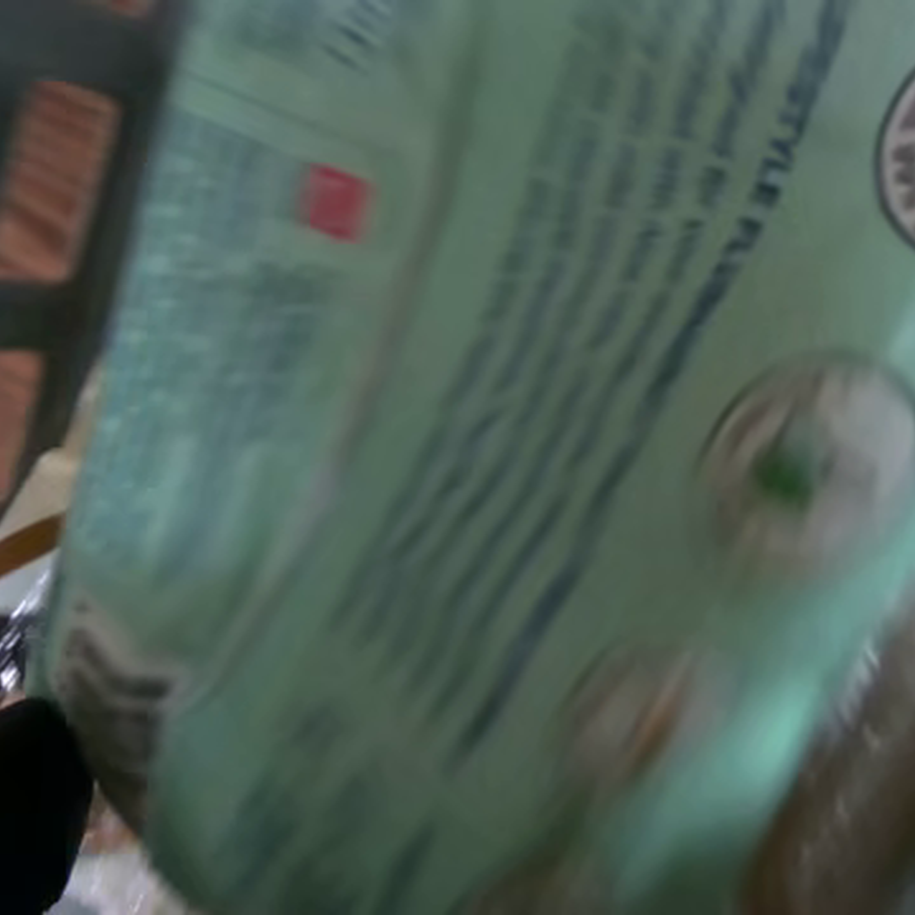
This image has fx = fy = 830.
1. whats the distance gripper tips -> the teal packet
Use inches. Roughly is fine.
It measures 2 in.
